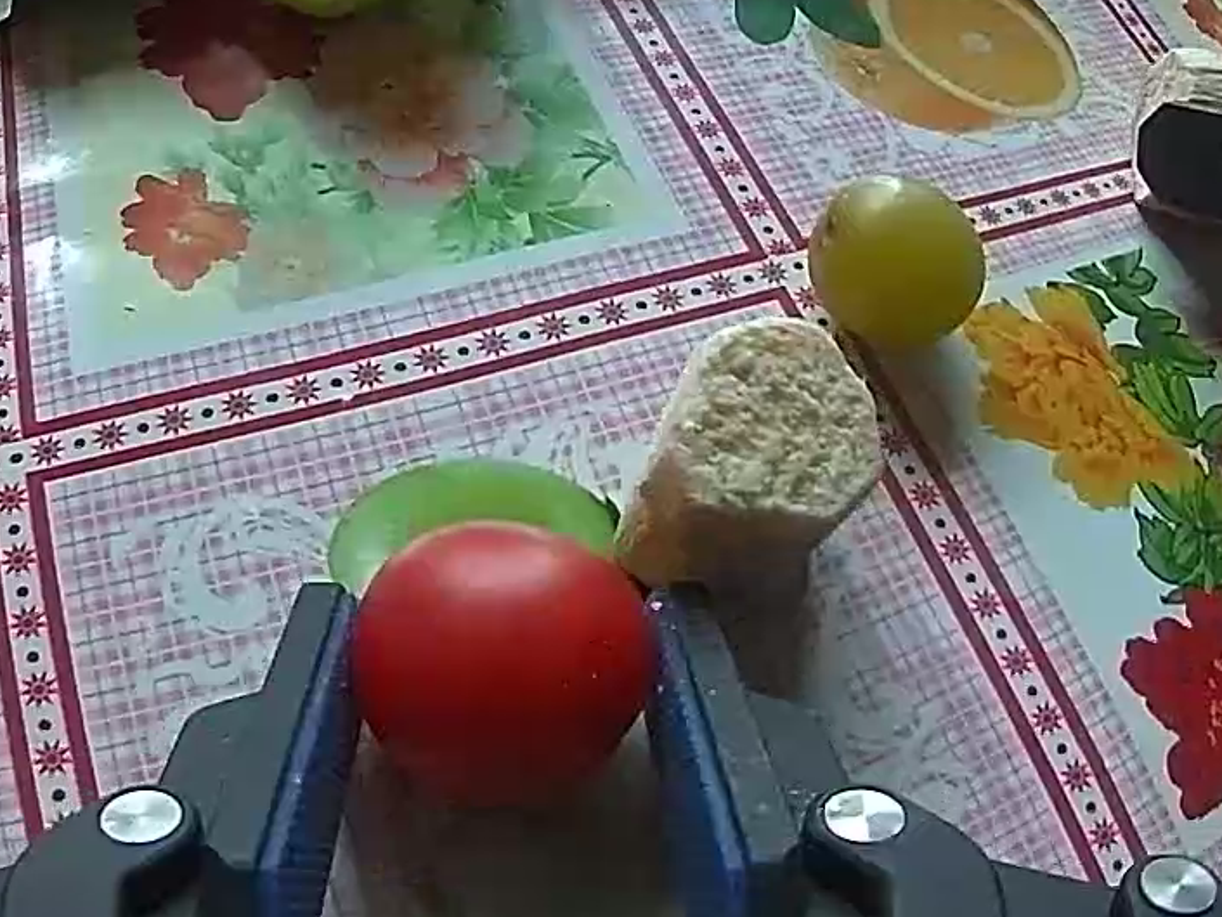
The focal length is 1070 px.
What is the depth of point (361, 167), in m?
0.18
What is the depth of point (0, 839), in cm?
11.1
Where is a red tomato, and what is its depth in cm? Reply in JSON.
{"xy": [498, 643], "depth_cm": 10.3}
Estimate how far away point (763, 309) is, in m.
0.16
